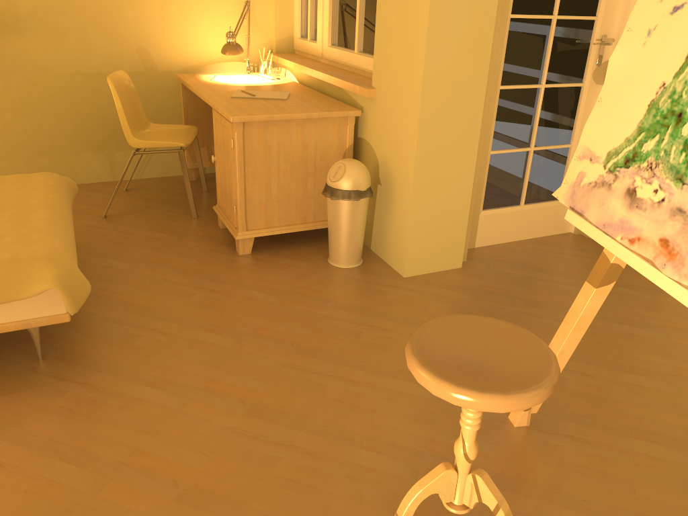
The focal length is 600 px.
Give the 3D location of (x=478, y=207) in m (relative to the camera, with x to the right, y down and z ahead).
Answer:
(0.72, -0.27, 3.20)

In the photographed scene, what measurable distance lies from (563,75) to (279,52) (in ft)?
6.52

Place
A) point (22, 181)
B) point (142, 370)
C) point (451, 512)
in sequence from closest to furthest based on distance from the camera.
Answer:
point (451, 512) < point (142, 370) < point (22, 181)

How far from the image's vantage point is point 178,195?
12.8ft

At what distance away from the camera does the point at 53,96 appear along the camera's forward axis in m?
3.75

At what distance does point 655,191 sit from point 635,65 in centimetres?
37

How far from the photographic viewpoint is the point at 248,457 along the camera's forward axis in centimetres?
179

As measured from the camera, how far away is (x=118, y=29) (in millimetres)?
3755

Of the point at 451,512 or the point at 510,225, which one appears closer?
the point at 451,512

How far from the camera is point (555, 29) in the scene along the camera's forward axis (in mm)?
2970

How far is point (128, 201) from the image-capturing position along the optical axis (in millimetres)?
3758

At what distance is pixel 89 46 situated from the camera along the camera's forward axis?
3.72 metres

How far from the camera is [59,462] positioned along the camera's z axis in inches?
68.3

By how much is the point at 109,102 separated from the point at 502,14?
2536 millimetres

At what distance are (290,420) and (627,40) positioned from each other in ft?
4.90

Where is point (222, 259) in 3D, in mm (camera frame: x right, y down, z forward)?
(-617, 9, 3034)

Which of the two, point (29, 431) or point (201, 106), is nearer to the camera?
point (29, 431)

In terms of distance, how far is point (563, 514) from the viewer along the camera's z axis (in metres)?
1.64

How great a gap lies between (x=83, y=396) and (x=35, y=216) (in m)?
0.78

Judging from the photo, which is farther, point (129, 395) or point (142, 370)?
point (142, 370)

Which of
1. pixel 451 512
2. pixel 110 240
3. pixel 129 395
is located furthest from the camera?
pixel 110 240

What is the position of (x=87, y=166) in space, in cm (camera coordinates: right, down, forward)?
(-172, -62, 400)

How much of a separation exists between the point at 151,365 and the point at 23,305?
1.57 ft
